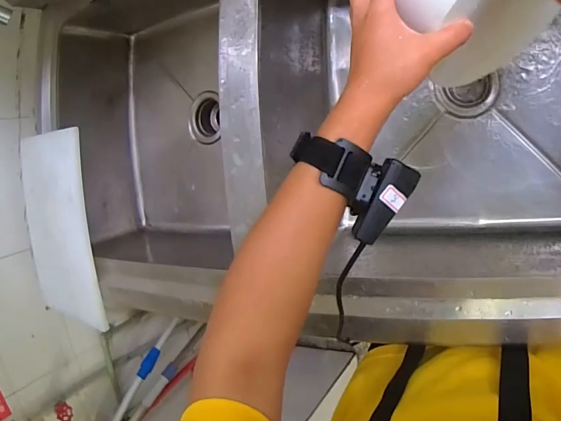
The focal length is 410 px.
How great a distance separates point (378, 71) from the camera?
0.922 ft

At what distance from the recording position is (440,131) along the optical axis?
63.5cm

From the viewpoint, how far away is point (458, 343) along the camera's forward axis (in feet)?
1.508

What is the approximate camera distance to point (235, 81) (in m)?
0.539

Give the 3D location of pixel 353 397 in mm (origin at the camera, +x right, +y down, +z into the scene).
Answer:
(82, 247, 502)

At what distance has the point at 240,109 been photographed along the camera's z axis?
54.0cm

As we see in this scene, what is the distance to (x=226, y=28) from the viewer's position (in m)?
0.533

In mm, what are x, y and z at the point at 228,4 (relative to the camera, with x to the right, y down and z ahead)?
(-91, -279, 526)

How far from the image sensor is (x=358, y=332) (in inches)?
19.79

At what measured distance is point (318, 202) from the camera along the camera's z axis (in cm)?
28.1

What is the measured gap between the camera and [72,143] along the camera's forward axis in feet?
2.302

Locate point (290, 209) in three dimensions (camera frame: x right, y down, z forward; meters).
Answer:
(0.007, -0.001, 0.280)
